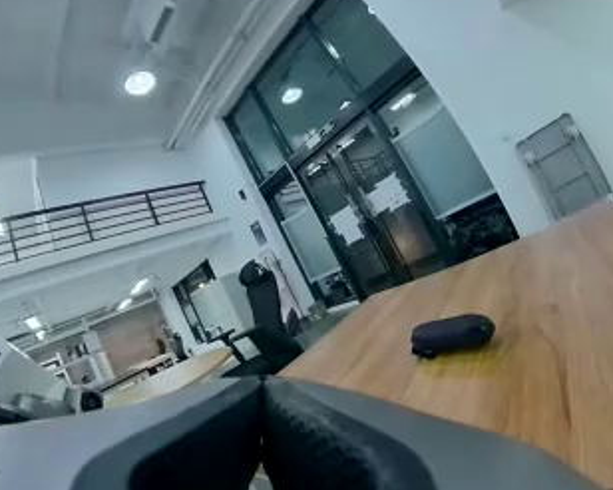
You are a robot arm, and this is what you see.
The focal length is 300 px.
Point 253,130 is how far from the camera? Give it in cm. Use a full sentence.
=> The distance between the lens and point 253,130 is 515 centimetres.
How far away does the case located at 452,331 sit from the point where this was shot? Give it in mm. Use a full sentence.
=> From the lens, the case located at 452,331 is about 483 millimetres away.
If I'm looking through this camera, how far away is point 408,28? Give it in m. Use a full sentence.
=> From the viewpoint of this photo, point 408,28 is 2.95 metres away.
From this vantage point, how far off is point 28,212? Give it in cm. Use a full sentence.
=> Measured from the camera, point 28,212 is 353 centimetres away.
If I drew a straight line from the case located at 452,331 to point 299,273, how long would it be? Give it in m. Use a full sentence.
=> distance from the case located at 452,331 to point 299,273 is roughly 4.80 metres
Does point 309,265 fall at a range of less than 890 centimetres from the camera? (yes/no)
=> Yes
